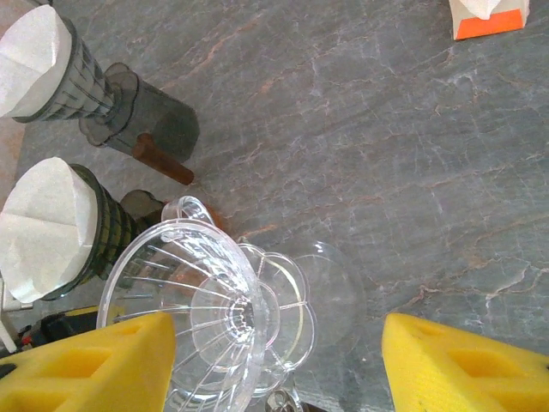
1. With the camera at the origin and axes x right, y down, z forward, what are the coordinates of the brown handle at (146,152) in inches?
[-5.3, -2.0, 13.5]
